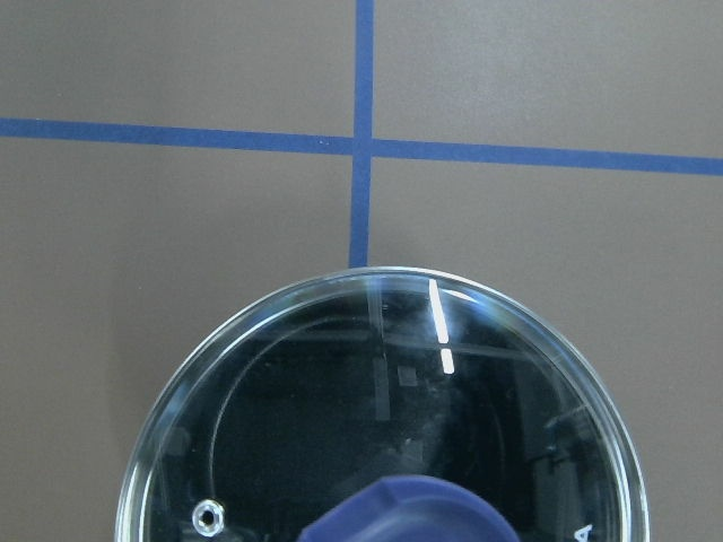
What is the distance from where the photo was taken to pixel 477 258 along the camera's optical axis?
285mm

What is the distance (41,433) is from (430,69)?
0.28m

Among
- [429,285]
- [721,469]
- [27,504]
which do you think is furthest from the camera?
[721,469]

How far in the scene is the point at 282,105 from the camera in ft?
0.94

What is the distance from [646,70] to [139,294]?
0.31m

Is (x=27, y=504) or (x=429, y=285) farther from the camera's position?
(x=27, y=504)

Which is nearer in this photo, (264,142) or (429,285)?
(429,285)

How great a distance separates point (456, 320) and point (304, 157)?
124 millimetres

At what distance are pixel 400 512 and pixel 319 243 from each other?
15.4 cm

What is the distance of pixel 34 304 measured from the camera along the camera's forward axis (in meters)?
0.27

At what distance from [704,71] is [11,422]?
42.3 centimetres

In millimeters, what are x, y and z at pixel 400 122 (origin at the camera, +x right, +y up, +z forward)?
(21, 83, 289)

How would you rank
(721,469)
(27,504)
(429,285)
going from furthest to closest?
1. (721,469)
2. (27,504)
3. (429,285)

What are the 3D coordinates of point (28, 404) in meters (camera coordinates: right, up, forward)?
(-0.168, -0.066, 0.263)

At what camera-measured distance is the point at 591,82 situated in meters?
0.30

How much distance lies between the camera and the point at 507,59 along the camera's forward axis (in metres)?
0.30

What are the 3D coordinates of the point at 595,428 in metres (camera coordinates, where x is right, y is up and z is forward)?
(0.094, -0.062, 0.210)

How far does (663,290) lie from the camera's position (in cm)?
29.0

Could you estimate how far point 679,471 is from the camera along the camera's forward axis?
0.922ft

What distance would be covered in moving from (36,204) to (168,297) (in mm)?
84

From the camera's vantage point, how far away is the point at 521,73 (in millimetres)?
295

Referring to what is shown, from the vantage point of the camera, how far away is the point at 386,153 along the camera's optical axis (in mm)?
287
